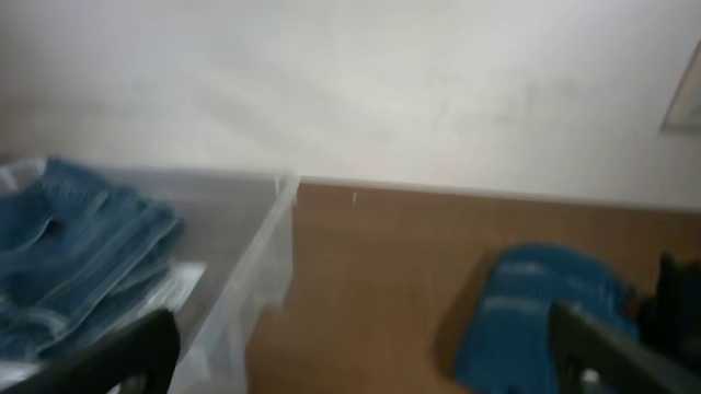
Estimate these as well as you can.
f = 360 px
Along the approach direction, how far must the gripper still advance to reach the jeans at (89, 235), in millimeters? 258 mm
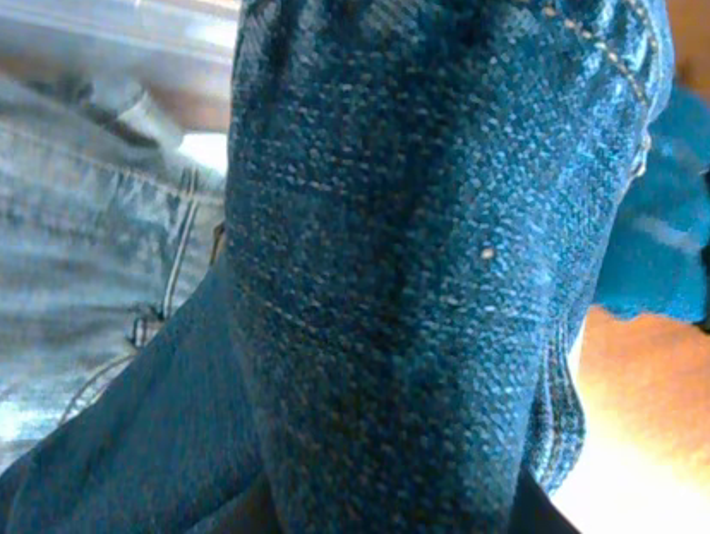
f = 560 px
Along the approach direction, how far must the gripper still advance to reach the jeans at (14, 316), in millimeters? 122 mm
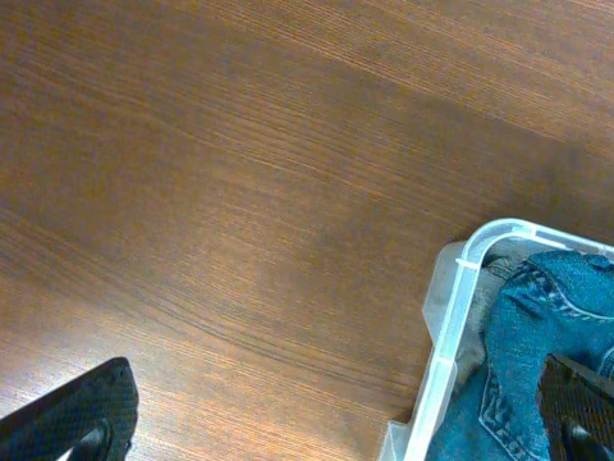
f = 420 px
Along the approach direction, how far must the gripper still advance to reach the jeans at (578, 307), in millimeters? 123 mm
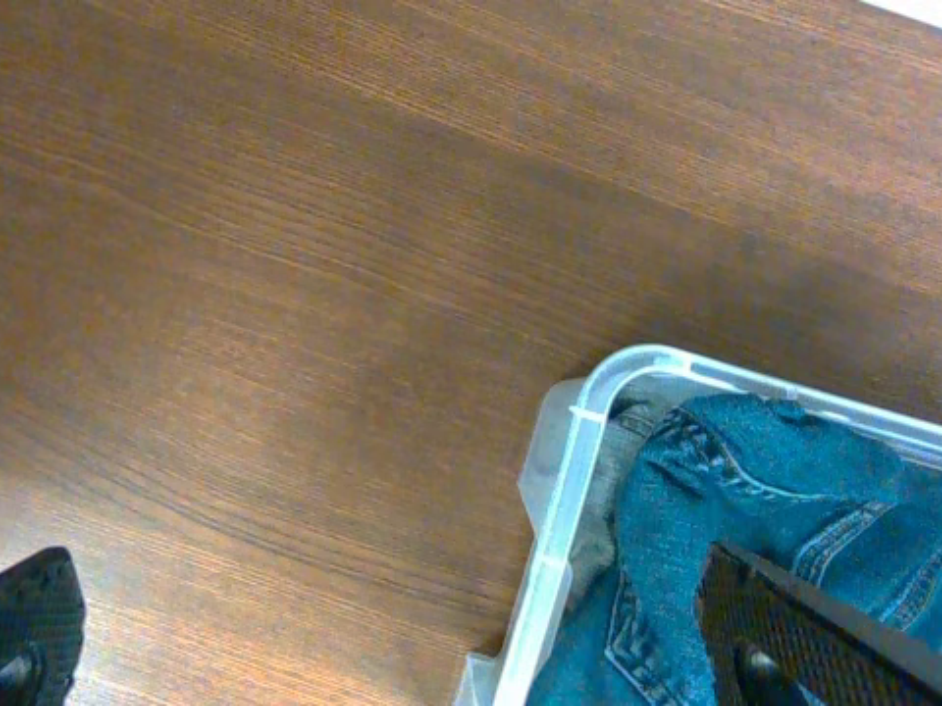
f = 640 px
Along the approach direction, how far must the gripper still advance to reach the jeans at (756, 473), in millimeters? 125 mm
